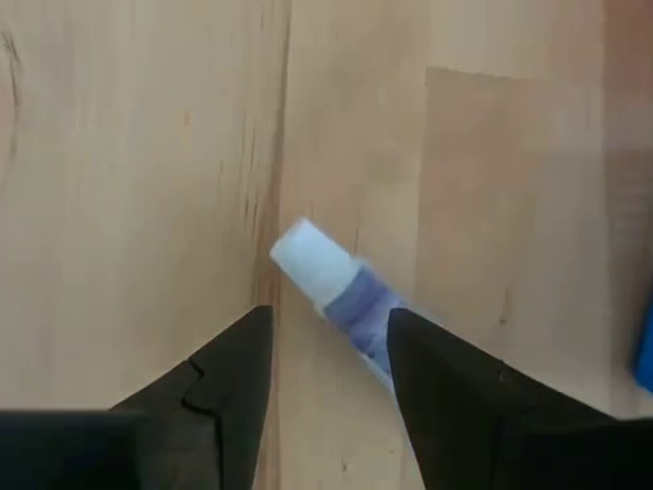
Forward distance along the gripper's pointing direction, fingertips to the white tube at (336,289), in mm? About 15mm, forward only.
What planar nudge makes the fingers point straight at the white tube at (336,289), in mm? Shift it 0mm left and 2mm up.
